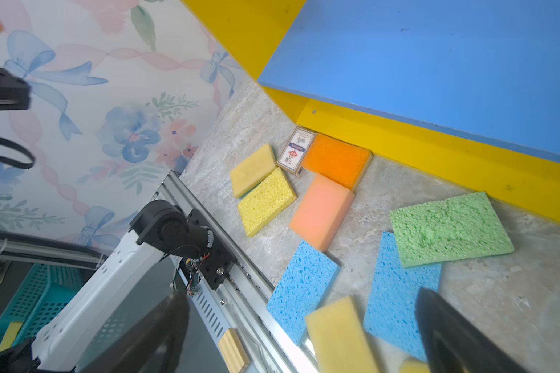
I need to center on the orange sponge seen at <335, 160>. Shift left or right?
Pretty sure it's right.
By how much should the gripper move forward to bring its tips level with the green sponge seen at <449, 229>?
Approx. 6.5 in.
How far are the pincers' tips from the pale yellow sponge seen at <272, 195>?
15.0 in, roughly.
Is the blue sponge seen at <311, 271> left or right of the gripper, and by how much?
0.7 in to the right.
distance left right from fingers to the green sponge seen at <449, 229>?
From here, 7.1 in to the right.
